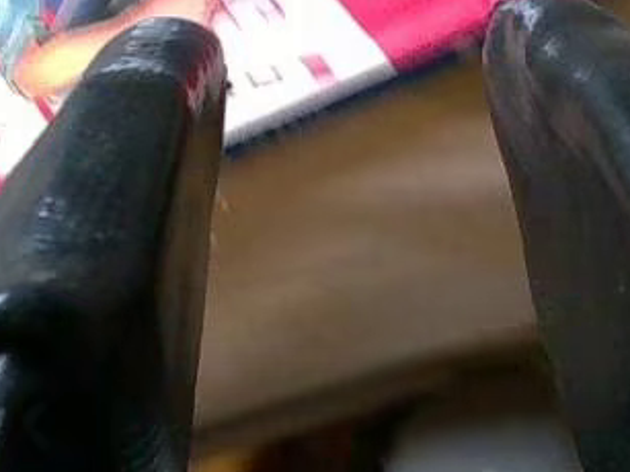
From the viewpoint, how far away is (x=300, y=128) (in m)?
0.20

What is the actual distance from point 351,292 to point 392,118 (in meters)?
0.05

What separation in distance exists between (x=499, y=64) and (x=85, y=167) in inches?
2.25

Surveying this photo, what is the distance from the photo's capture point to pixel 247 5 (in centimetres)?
20.0

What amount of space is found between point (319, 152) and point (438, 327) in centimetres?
5.7

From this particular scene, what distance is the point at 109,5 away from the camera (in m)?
0.21

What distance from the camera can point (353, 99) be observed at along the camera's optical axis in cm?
19.4

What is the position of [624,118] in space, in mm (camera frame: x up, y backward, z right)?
(9, -65, 25)

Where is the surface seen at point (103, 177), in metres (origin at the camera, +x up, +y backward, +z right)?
(0.004, -0.061, -0.016)

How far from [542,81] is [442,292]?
13.5 cm

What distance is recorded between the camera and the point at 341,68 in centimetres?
19.0

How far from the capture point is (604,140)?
0.07 metres

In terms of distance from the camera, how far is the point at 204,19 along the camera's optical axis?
0.20 meters

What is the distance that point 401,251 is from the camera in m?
0.20

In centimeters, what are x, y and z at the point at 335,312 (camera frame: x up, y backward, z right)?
(-2.0, -21.7, 0.5)

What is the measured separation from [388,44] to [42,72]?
0.10 m

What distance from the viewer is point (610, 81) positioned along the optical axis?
0.07m
